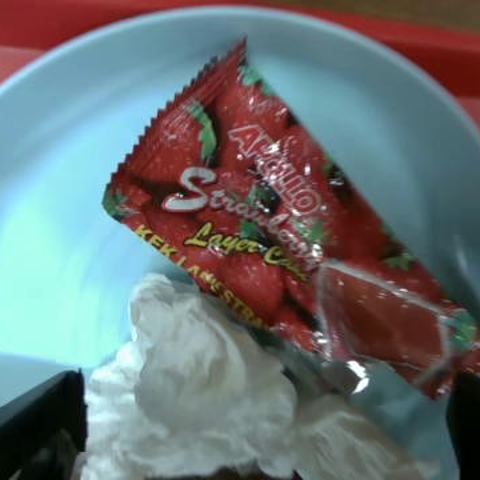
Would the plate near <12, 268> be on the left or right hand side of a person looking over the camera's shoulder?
left

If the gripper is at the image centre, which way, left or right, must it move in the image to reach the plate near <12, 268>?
left

